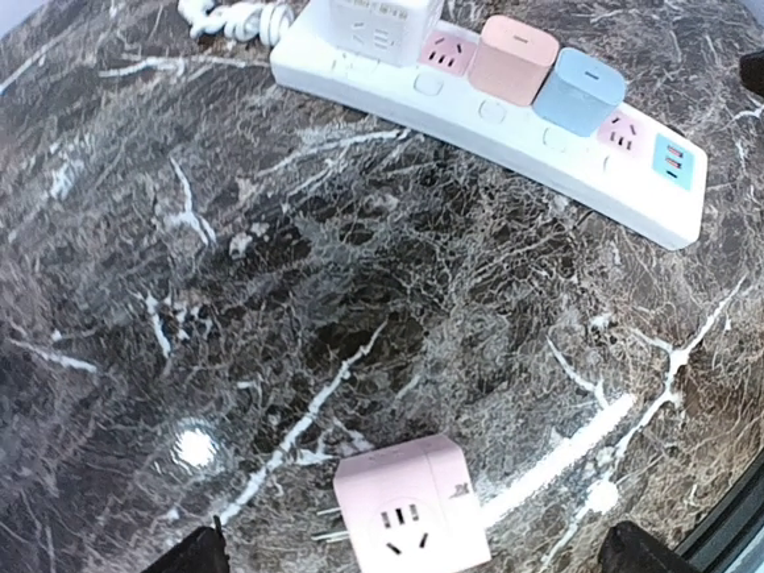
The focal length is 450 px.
Were this image turned on its side counterclockwise, would the white power strip be shown below or above the pink plug @ (409, 501)?
(1) below
(2) above
-> (2)
Suppose the picture is reflected across a vertical line. Would the pink plug @ (409, 501) then sit to the right or left of the white power strip?
(1) left
(2) right
-> (2)
If you read the photo like a line of Hebrew text, does the pale blue plug @ (584, 88) come before or after the middle?
(1) after
(2) before
-> (2)
I want to add a text label beside the pink charger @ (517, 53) on its side away from the gripper. Should it go to the right or left of the pink charger?
(1) left
(2) right
-> (2)
If fog creeps into the image from the top edge, which of the pink charger or the pink plug @ (409, 501) is swallowed first?
(1) the pink charger
(2) the pink plug
-> (1)
If this picture were projected onto a screen, which side would the pink charger be on for the audience in front: left or right?
(1) right
(2) left
-> (1)
